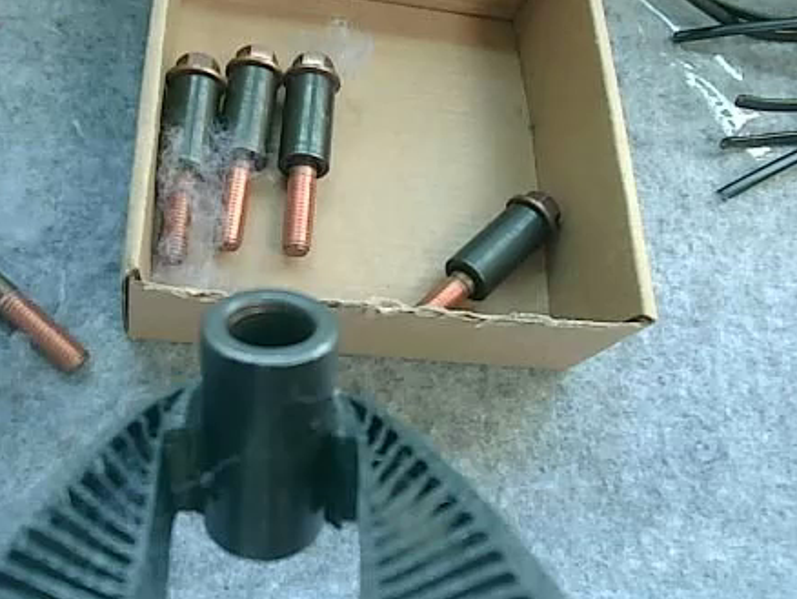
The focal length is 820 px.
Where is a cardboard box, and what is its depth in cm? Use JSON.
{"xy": [483, 99], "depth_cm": 32.4}
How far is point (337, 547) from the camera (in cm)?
24.3
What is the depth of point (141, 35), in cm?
30.4
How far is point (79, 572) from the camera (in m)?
0.09
